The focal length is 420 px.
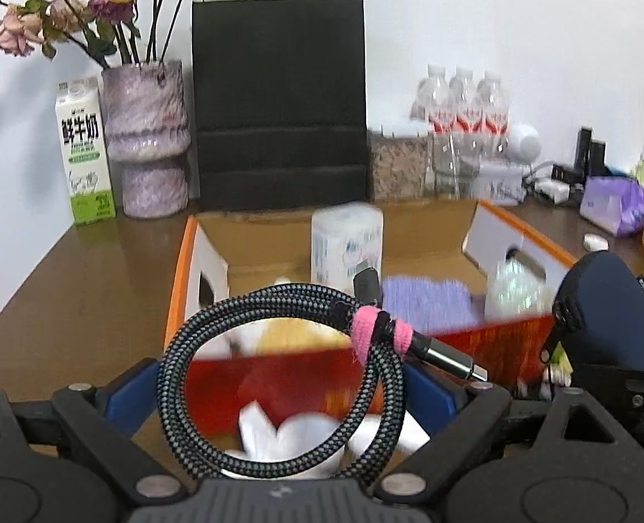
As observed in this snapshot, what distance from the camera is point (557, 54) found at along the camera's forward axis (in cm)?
72.4

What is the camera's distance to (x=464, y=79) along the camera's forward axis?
0.704 m

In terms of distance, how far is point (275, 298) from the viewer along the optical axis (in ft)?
0.517

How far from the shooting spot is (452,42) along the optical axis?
0.690 m

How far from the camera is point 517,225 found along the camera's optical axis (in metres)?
0.409

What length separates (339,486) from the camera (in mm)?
61

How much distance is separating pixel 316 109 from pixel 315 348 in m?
0.461

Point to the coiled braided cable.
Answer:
[287, 379]

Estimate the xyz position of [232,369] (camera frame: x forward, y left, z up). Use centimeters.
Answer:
(22.4, 4.9, -6.0)

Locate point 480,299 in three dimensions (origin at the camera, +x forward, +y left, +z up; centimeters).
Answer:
(40.1, -16.1, -3.8)

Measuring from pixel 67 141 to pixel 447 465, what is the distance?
677 millimetres

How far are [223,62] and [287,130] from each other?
0.461ft

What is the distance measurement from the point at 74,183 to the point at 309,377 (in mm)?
552

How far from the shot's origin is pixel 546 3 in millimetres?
671

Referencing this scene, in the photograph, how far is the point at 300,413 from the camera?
9.93 inches

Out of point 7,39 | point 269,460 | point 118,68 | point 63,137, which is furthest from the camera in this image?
point 63,137

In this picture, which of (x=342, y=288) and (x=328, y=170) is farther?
(x=328, y=170)

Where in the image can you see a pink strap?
(364, 335)

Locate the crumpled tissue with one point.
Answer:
(296, 437)

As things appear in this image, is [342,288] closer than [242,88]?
Yes
